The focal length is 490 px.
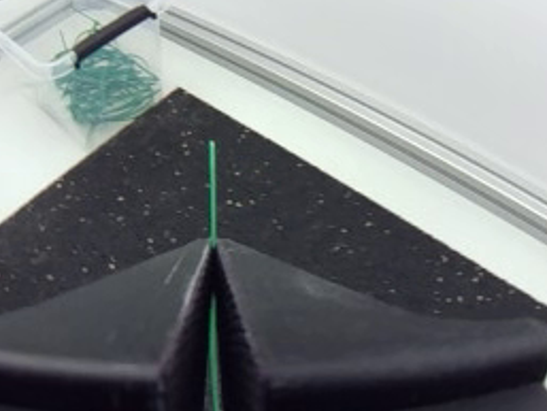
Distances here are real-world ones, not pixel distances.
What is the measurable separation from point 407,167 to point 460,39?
0.588 ft

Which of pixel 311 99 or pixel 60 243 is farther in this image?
pixel 311 99

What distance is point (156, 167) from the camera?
1.930 ft

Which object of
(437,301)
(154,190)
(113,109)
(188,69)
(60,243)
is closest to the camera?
(437,301)

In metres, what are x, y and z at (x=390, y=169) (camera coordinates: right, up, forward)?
(0.147, 0.042, 0.596)

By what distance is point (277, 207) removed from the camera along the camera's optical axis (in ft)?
1.812

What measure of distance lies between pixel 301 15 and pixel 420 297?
1.255 ft

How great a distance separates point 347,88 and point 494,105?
0.665 ft

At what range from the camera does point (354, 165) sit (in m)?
0.600

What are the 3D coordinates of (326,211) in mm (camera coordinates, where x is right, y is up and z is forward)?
(60, -8, 547)

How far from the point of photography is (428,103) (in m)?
0.569

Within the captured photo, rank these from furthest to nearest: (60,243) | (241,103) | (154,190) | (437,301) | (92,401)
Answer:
(241,103) > (154,190) > (60,243) > (437,301) > (92,401)

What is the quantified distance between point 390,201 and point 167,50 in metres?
0.436

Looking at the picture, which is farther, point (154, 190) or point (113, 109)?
point (113, 109)

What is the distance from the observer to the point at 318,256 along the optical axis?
0.515 meters

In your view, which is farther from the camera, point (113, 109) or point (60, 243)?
point (113, 109)

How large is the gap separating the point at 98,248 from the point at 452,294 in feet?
1.270

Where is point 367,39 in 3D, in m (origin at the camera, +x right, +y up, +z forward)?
(0.118, 0.199, 0.562)

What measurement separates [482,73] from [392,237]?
0.206 metres

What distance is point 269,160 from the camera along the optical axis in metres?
0.591

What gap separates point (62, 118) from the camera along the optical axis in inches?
23.34

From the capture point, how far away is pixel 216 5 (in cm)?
69.7

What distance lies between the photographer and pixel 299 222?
54.0cm
